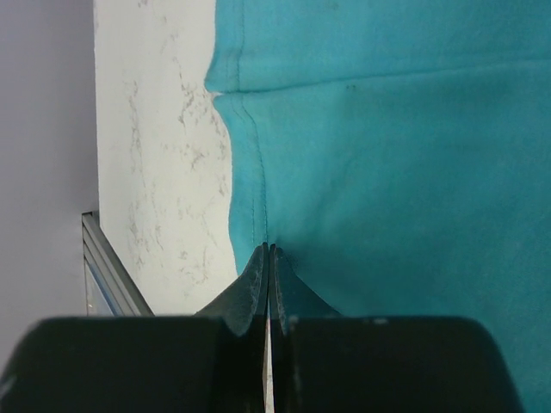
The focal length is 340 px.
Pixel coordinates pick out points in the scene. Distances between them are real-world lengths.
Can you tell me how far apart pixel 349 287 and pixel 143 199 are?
0.668 feet

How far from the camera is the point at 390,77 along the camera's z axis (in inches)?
3.98

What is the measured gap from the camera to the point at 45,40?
0.315 metres

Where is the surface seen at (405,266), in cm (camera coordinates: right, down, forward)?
(4.4, 2.0, 11.2)

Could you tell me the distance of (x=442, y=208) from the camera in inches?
3.90

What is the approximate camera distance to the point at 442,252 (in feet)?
0.333

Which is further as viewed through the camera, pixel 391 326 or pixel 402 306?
pixel 402 306

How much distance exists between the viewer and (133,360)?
32 millimetres

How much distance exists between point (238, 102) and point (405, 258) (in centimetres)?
9.3

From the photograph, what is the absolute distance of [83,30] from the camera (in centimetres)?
32.7

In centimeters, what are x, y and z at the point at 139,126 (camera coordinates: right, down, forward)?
(-10.3, -6.2, 25.5)

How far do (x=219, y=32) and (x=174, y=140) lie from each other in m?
0.084

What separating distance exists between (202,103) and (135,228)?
0.165 m

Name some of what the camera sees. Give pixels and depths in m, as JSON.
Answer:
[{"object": "teal t-shirt", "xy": [387, 172], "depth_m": 0.109}]

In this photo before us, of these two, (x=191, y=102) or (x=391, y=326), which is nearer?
(x=391, y=326)

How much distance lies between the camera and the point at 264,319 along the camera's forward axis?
0.076 metres

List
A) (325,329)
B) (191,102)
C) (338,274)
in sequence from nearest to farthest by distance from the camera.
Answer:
1. (325,329)
2. (338,274)
3. (191,102)

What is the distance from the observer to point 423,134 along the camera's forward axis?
0.322 feet
